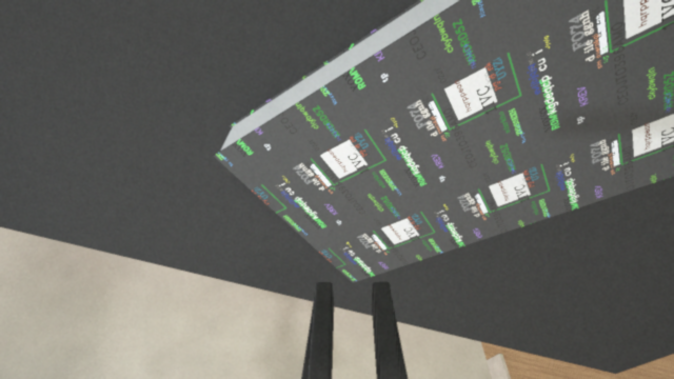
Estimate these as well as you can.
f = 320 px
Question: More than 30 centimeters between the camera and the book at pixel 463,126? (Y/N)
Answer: N.

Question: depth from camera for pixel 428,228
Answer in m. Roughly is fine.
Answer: 0.23 meters.

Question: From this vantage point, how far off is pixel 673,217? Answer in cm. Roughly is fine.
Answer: 27 centimeters.

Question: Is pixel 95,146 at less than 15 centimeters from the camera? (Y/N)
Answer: N.

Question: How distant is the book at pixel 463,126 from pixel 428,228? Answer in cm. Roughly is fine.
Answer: 8 centimeters.

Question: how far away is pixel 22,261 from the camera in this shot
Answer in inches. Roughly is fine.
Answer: 20 inches.

